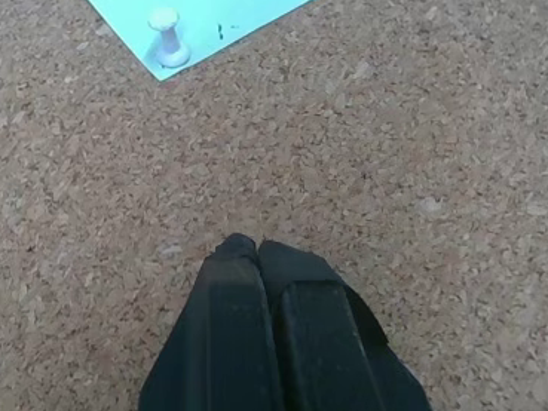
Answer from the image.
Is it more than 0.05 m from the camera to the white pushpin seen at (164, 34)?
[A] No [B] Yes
[B] Yes
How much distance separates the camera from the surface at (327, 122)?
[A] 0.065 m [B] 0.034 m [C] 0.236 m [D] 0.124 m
[D] 0.124 m
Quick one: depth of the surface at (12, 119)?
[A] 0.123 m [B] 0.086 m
[A] 0.123 m
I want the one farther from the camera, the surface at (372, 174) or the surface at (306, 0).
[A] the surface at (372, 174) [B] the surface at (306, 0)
[B] the surface at (306, 0)
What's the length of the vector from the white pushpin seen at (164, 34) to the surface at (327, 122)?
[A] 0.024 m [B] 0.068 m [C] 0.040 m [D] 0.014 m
[C] 0.040 m
